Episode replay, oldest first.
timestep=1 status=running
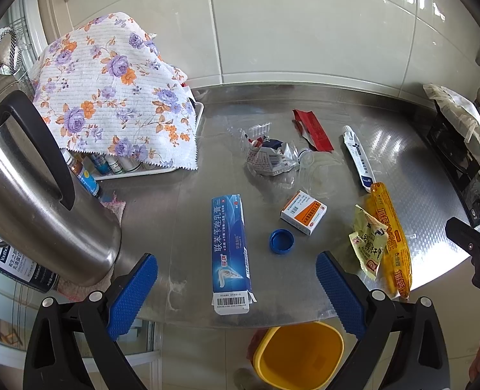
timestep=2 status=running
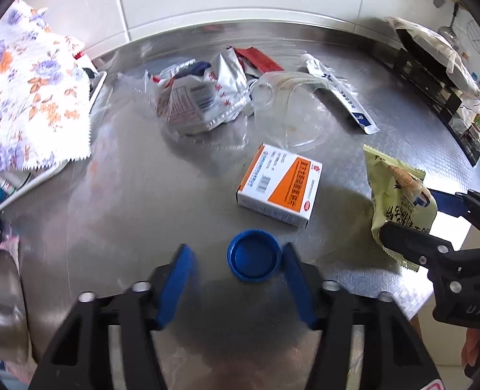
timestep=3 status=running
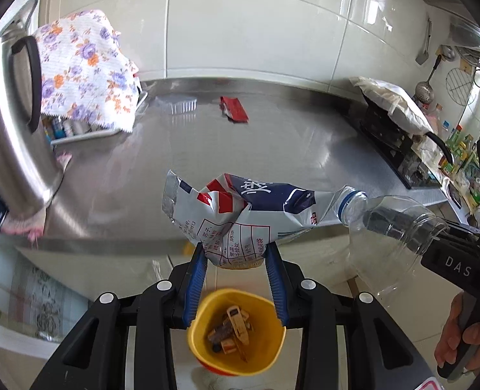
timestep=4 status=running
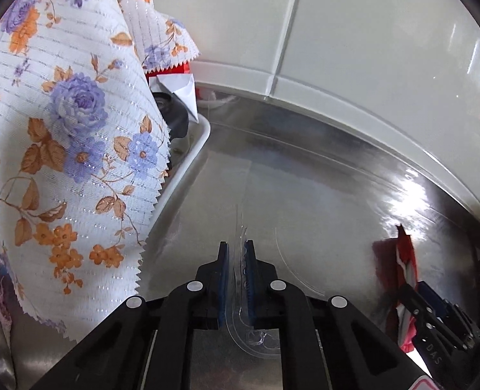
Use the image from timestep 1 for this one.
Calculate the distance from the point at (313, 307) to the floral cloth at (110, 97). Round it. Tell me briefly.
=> Approximately 46cm.
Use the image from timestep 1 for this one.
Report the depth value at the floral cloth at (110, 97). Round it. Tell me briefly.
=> Looks like 27cm.
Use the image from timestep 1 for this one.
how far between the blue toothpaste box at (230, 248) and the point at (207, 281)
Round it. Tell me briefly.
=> Estimated: 6cm.
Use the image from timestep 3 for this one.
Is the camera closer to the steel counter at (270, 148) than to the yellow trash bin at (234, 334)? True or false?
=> true
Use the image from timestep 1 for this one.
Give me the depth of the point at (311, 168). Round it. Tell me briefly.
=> About 33cm.
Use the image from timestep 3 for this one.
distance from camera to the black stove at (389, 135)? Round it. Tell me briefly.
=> Roughly 51cm from the viewpoint.
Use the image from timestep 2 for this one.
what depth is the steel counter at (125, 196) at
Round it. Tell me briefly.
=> I'd estimate 14cm.
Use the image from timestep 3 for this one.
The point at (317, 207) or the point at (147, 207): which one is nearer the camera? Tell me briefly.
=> The closer one is the point at (317, 207).
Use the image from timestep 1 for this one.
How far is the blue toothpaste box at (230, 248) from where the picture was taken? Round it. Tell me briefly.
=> That's 23cm.
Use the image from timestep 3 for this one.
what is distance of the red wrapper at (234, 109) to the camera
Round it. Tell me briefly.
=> Its depth is about 46cm.
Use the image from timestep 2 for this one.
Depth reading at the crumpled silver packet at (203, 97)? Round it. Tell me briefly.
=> It's about 13cm away.
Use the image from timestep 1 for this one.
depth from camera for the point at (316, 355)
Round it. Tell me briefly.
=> 45cm.
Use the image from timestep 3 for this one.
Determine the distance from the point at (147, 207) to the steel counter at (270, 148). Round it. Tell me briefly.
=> It comes to 25cm.
